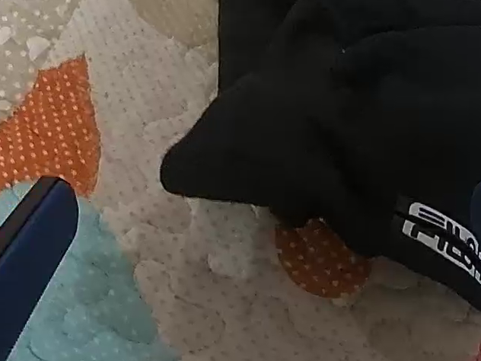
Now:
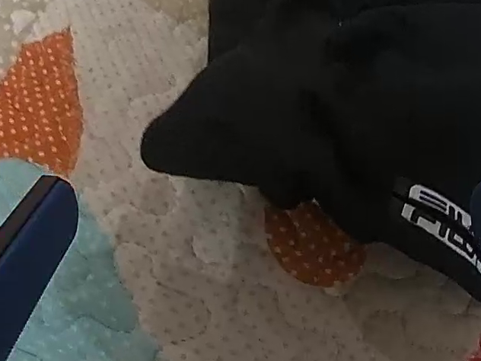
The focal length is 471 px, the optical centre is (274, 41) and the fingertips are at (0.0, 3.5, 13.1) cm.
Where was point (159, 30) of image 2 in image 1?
[171, 56]
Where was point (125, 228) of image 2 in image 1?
[144, 246]
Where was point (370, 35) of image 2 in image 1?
[373, 61]
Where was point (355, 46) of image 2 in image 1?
[358, 73]
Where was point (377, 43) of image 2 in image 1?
[380, 68]
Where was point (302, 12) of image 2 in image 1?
[308, 38]
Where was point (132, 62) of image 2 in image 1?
[146, 87]
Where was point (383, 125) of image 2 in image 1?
[386, 147]
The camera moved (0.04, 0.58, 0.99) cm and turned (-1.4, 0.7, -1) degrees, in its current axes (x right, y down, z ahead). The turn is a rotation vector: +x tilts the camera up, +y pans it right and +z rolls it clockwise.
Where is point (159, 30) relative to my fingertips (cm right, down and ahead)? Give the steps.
Match in image 1: (171, 56)
Lens distortion: small
With the camera's turn undone = (171, 56) rotated by (1.4, -0.7, 1) degrees = (165, 43)
Disparity in y = 43 - 30 = 13 px
Pixels from centre = 43 - 41 = 2 px
Depth = (focal length · move down - pixels from centre · move ahead) / disparity = (471 · 0.58 - 2 · 0.99) / 13 = (273.18 - 1.98) / 13 = 271.2 / 13 = 20.9 cm
Right of the camera = (x - centre x) · depth / focal length = (159 - 274) · 20.9 / 471 = -5.1 cm
Down from the camera = (y - centre y) · depth / focal length = (30 - 41) · 20.9 / 471 = -0.5 cm
Offset = (right, down, depth) - fingertips = (-5.1, -0.5, 20.9) - (0.0, 3.5, 13.1) = (-5.1, -4.0, 7.8) cm
Between the fingers? no
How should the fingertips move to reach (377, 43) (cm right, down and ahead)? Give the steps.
Match in image 1: (380, 68)
Lens distortion: small
With the camera's turn undone = (380, 68) rotated by (1.4, -0.7, 1) degrees = (373, 58)
Disparity in y = 58 - 43 = 15 px
Pixels from centre = 58 - 41 = 17 px
Depth = (focal length · move down - pixels from centre · move ahead) / disparity = (471 · 0.58 - 17 · 0.99) / 15 = (273.18 - 16.83) / 15 = 256.35 / 15 = 17.1 cm
Right of the camera = (x - centre x) · depth / focal length = (377 - 274) · 17.1 / 471 = 3.7 cm
Down from the camera = (y - centre y) · depth / focal length = (43 - 41) · 17.1 / 471 = 0.1 cm
Offset = (right, down, depth) - fingertips = (3.7, 0.1, 17.1) - (0.0, 3.5, 13.1) = (3.7, -3.4, 4.0) cm
Between the fingers? no
